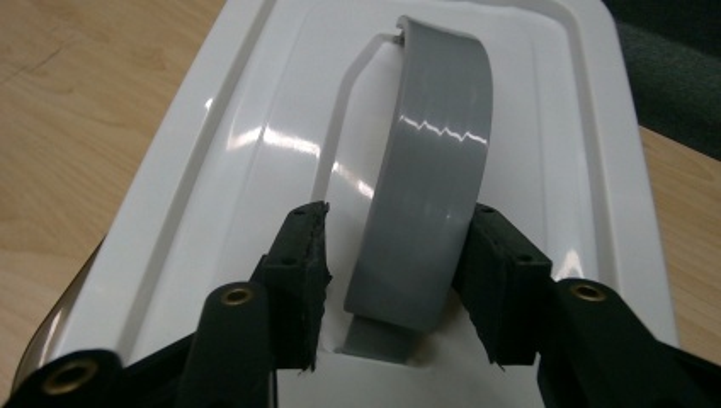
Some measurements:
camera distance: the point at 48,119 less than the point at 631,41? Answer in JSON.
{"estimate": true}

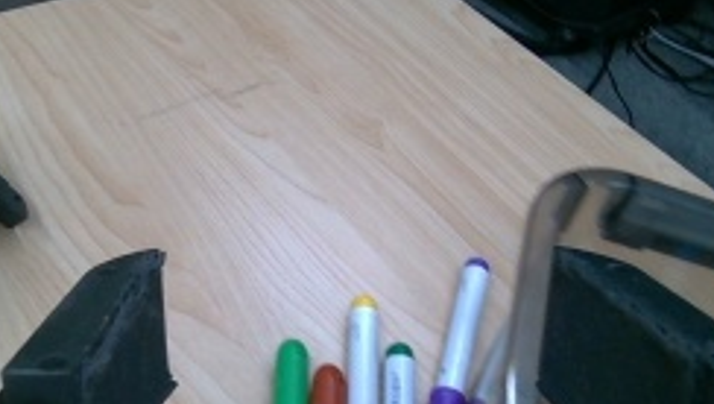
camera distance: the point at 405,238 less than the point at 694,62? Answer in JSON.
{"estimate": true}

